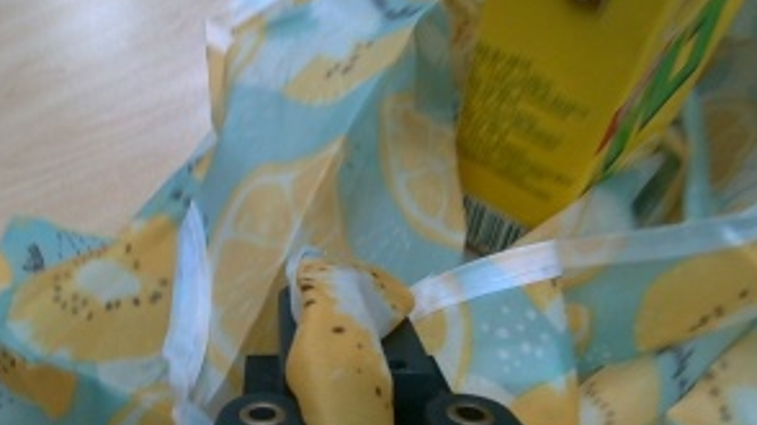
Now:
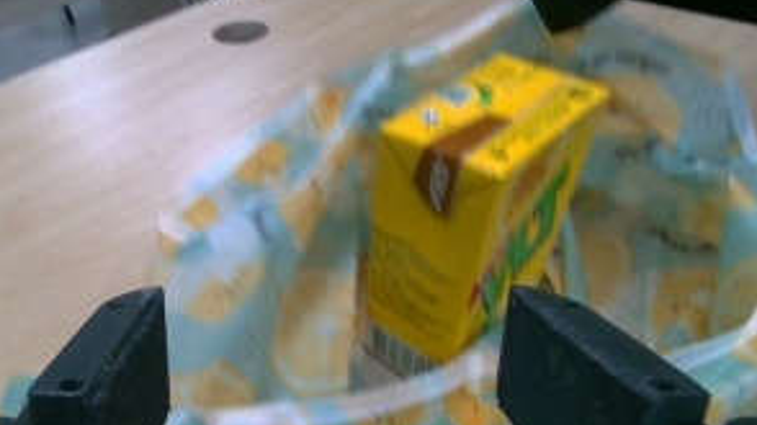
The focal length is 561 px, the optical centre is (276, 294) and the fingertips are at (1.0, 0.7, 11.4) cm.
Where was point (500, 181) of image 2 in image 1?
out of view
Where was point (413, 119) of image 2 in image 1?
out of view
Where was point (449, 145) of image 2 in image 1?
out of view
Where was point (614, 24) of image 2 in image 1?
out of view
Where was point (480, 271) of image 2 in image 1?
[628, 91]
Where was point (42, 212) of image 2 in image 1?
[48, 76]
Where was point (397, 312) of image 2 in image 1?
[492, 168]
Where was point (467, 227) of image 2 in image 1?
[629, 16]
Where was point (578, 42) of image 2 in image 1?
out of view
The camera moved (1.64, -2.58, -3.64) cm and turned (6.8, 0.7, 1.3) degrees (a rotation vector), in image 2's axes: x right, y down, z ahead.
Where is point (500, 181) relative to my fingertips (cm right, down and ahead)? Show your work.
In image 1: out of view, so can't triangulate
Depth by eye ~ 14.6 cm
Right of the camera = (x - centre x) * depth / focal length = (500 - 276) * 14.6 / 561 = 5.8 cm
Down from the camera = (y - centre y) * depth / focal length = (181 - 294) * 14.6 / 561 = -2.9 cm
Offset = (right, down, depth) - fingertips = (5.8, -2.9, 14.6) - (1.0, 0.7, 11.4) = (4.8, -3.6, 3.2) cm
Between the fingers? no
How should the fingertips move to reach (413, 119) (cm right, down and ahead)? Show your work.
In image 1: out of view, so can't triangulate
Depth by eye ~ 16.4 cm
Right of the camera = (x - centre x) * depth / focal length = (413 - 276) * 16.4 / 561 = 4.0 cm
Down from the camera = (y - centre y) * depth / focal length = (119 - 294) * 16.4 / 561 = -5.1 cm
Offset = (right, down, depth) - fingertips = (4.0, -5.1, 16.4) - (1.0, 0.7, 11.4) = (3.0, -5.8, 5.0) cm
Between the fingers? no
